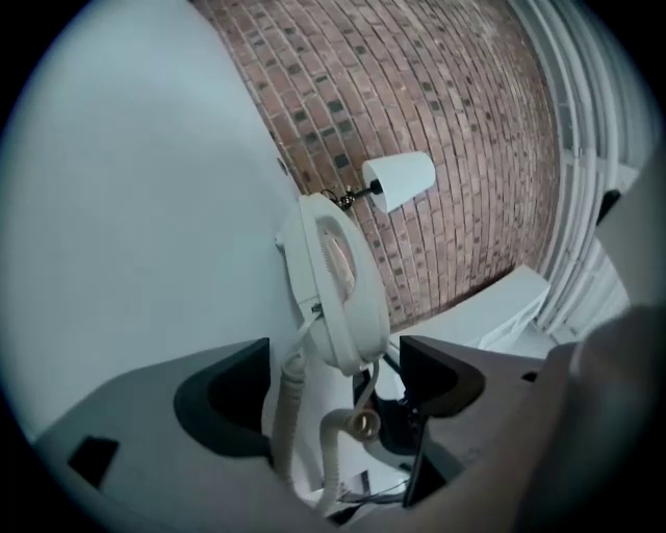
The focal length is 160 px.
Point (449,314) has a depth from the camera of 78.8 centimetres.
Point (445,294) and point (276,143) sit about 110.5 centimetres from each other.
Taking depth into account, point (401,138) and point (408,189) are 23.9 centimetres apart.
The distance between the lens and point (389,287) is 75.5 centimetres.
The z-distance from the camera to point (276,143) is 41.3 centimetres.
Point (401,138) has a depth from the camera of 42.2 centimetres.
The distance between the lens and point (259,312) is 13.4 centimetres.
The z-distance from the camera to point (408,189) is 36.3 centimetres.
